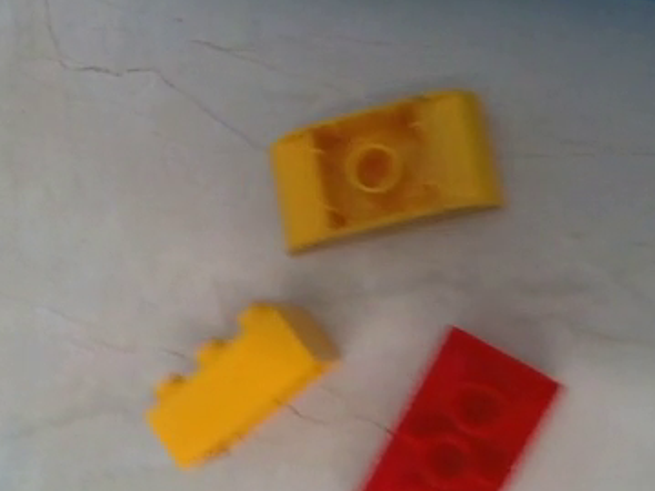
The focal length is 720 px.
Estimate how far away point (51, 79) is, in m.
0.244
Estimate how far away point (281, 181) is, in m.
0.202
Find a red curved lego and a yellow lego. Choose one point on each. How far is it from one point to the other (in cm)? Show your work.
Red curved lego: pixel (471, 420), depth ≈ 18.3 cm
Yellow lego: pixel (402, 161), depth ≈ 19.1 cm
Gap in the image plane ≈ 7.0 cm
Depth gap = 19.1 - 18.3 = 0.8 cm
Total distance = √(gap in the image plane² + depth gap²) = √(7.0² + 0.8²) = 7.0 cm
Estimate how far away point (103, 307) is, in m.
0.234
